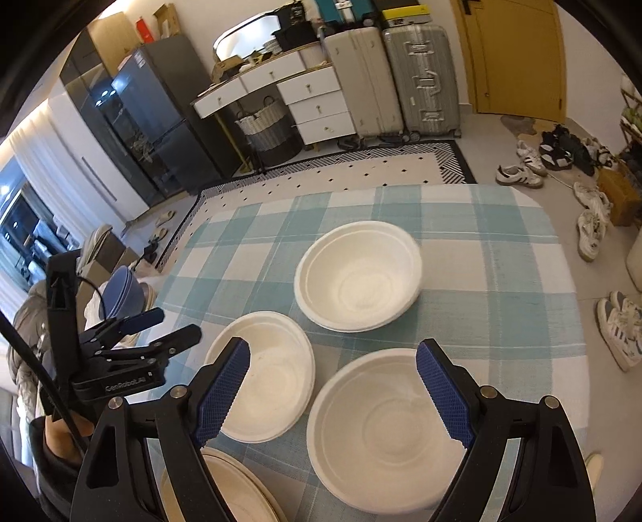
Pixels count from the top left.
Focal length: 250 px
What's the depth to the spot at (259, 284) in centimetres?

~33.6 cm

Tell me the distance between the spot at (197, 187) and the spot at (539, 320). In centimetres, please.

~227.3 cm

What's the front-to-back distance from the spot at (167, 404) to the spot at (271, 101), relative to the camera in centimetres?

~142.4 cm

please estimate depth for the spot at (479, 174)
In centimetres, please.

~94.1 cm

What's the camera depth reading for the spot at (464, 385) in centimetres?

~7.4 cm

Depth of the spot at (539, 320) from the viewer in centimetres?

~18.4 cm

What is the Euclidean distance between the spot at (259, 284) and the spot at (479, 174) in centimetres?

~112.0 cm

